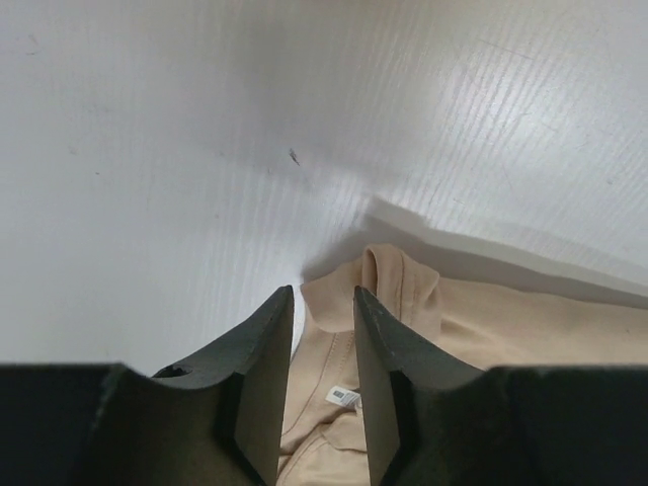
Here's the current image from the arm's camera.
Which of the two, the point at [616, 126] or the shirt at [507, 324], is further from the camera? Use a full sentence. Of the point at [616, 126] and the shirt at [507, 324], the camera is farther from the shirt at [507, 324].
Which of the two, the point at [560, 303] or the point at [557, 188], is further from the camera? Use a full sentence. Of the point at [560, 303] and the point at [557, 188], the camera is farther from the point at [560, 303].
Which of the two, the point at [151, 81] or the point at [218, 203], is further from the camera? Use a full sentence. Of the point at [151, 81] and the point at [218, 203], the camera is farther from the point at [218, 203].
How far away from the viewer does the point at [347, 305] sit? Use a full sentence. The point at [347, 305] sits 7.9 inches from the camera.
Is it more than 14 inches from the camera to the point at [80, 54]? No.
